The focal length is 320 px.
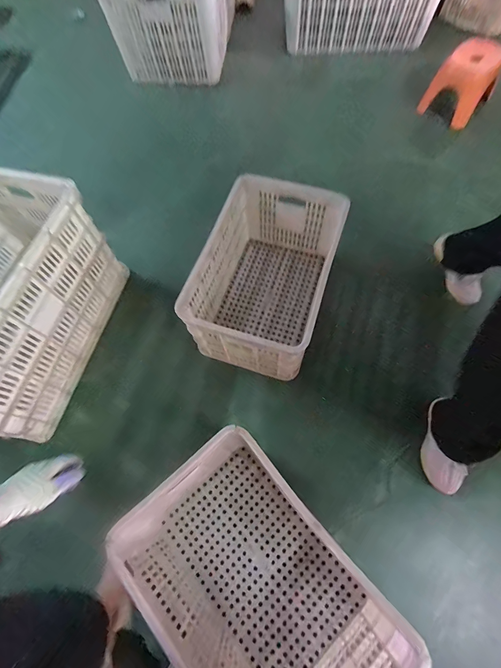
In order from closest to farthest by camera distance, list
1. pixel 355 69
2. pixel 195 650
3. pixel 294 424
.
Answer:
pixel 195 650 < pixel 294 424 < pixel 355 69

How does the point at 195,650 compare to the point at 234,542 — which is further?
the point at 234,542

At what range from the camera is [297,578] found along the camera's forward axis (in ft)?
2.751

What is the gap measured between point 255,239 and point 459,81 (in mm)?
1213

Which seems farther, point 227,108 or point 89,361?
point 227,108

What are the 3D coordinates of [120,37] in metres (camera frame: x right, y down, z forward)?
(-0.699, -1.589, 1.700)

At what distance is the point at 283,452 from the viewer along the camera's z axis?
42.54 inches

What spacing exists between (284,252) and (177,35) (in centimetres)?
132.3

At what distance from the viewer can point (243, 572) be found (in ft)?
2.779

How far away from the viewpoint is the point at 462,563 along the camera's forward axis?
0.852 metres

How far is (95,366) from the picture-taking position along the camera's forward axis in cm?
112.5

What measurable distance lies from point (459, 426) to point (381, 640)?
557 mm

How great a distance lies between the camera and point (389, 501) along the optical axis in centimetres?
92.7

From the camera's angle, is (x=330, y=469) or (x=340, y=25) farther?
(x=340, y=25)

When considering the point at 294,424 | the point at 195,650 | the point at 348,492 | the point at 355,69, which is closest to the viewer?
the point at 195,650

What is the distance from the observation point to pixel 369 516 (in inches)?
36.57

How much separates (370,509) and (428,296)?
771 millimetres

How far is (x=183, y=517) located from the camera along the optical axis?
2.963 feet

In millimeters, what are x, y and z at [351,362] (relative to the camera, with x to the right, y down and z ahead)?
(360, 100, 1133)

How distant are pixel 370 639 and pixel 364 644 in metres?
0.018

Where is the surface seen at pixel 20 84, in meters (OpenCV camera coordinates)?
(-1.386, -1.499, 1.907)

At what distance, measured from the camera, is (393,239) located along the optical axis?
1378 mm

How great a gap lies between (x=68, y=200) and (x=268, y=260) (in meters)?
0.687
